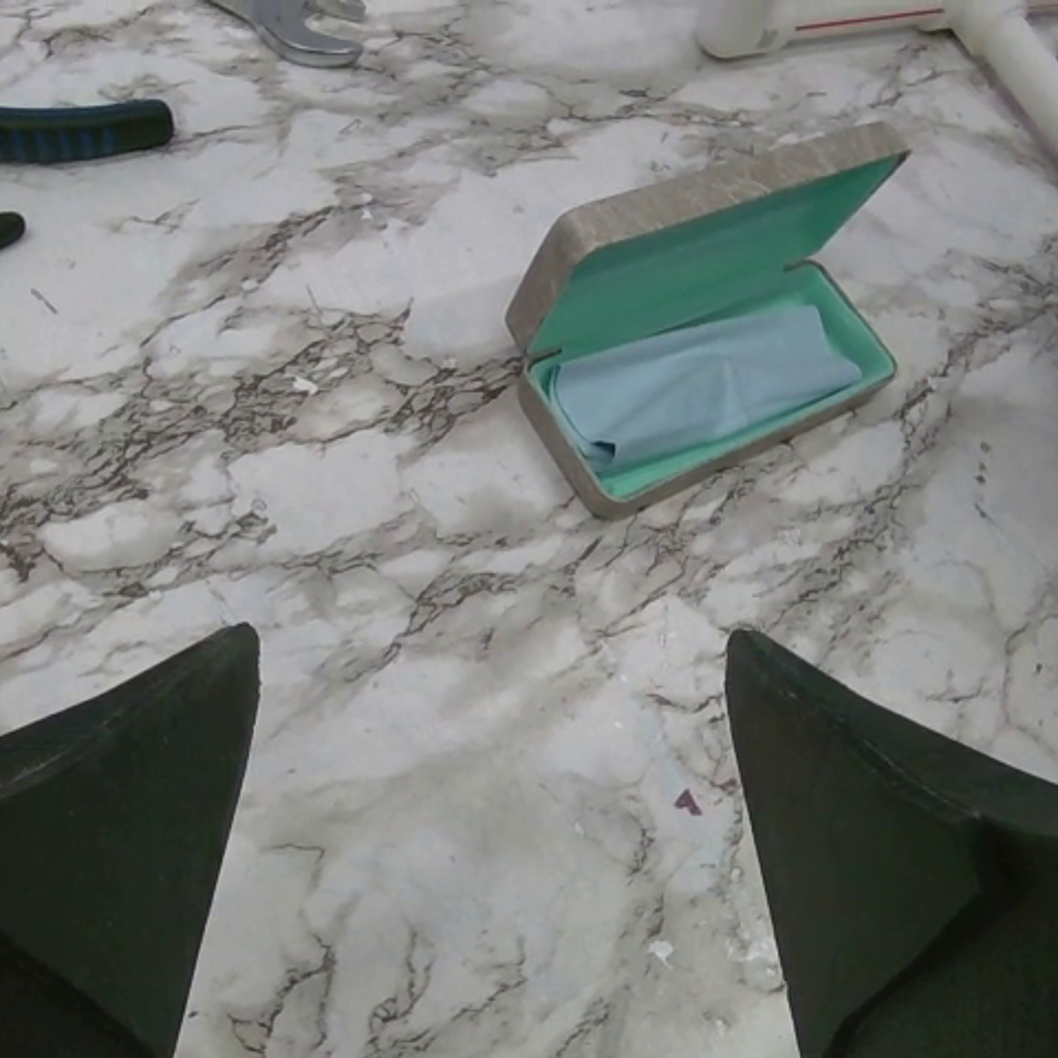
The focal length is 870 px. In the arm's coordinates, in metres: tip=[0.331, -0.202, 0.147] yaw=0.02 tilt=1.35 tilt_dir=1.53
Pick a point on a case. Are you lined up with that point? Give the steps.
Case: at (715, 243)
Spot straight below the gripper: (393, 790)
Offset right in the image ~ 0.094 m
Offset up in the image ~ 0.185 m
Image right, in the arm's axes = (cos(yaw), sin(yaw)) = (cos(0.02), sin(0.02)) = (1.000, 0.020)
Image up, in the arm's axes = (-sin(yaw), cos(yaw)) = (-0.020, 1.000)
Move = offset right * image right + offset up * image up = 0.094 * (1.000, 0.020) + 0.185 * (-0.020, 1.000) = (0.090, 0.187) m
New position = tip + move = (0.331, -0.202) + (0.090, 0.187) = (0.421, -0.015) m
Distance to move = sqrt(0.090**2 + 0.187**2) = 0.208 m
Lined up (within 0.02 m)? 0.208 >= 0.02, so no
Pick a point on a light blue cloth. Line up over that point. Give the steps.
Light blue cloth: at (662, 395)
Spot straight below the gripper: (393, 790)
Offset right in the image ~ 0.088 m
Offset up in the image ~ 0.146 m
Image right, in the arm's axes = (cos(yaw), sin(yaw)) = (cos(0.02), sin(0.02)) = (1.000, 0.020)
Image up, in the arm's axes = (-sin(yaw), cos(yaw)) = (-0.020, 1.000)
Move = offset right * image right + offset up * image up = 0.088 * (1.000, 0.020) + 0.146 * (-0.020, 1.000) = (0.085, 0.148) m
New position = tip + move = (0.331, -0.202) + (0.085, 0.148) = (0.416, -0.054) m
Distance to move = sqrt(0.085**2 + 0.148**2) = 0.171 m
Lined up before the move (within 0.02 m)? 0.171 >= 0.02, so no
